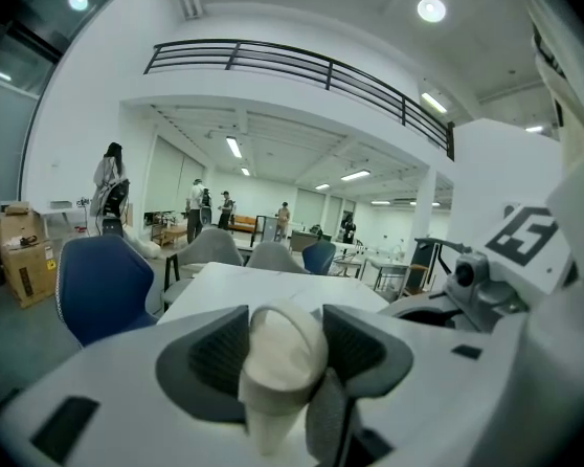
[INFO] pixel (397, 126) z distance from camera: 1.94m
[INFO] front-most of pixel (352, 194), pixel (271, 234): Pixel (271, 234)
[INFO] distance from pixel (352, 194) to pixel (308, 186): 1.59m
[INFO] camera depth of pixel (340, 129): 1.99m
[INFO] camera depth of pixel (308, 186): 5.19m
[INFO] depth at pixel (237, 294): 0.43m
[INFO] pixel (345, 108) distance from lens: 1.77m
[INFO] measured distance pixel (340, 129) to pixel (271, 234): 3.20m
